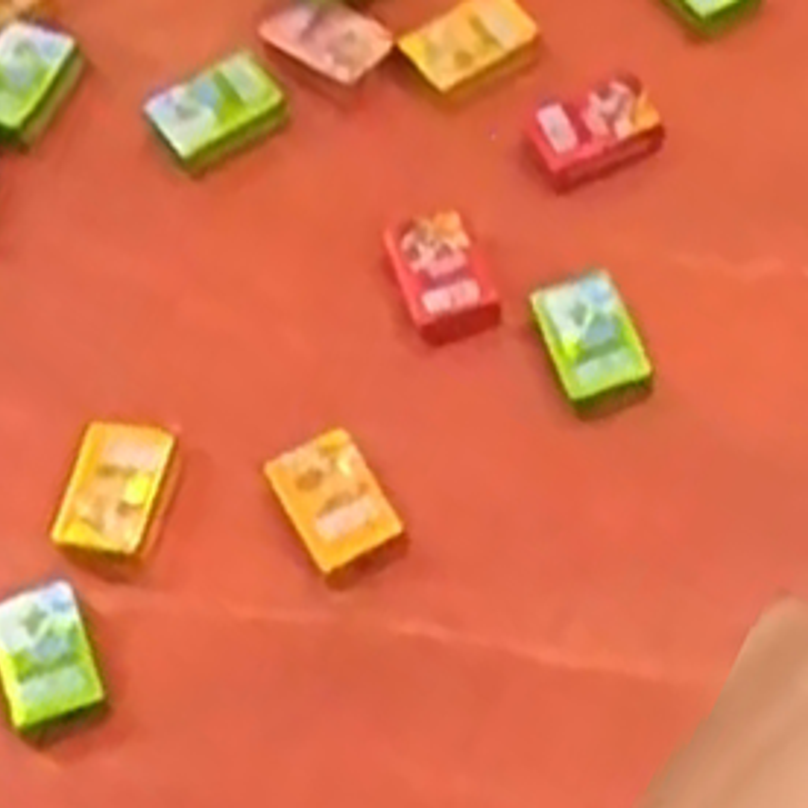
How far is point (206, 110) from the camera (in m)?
0.381
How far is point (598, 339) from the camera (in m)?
0.353
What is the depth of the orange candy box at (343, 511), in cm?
34.7
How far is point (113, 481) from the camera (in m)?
0.346
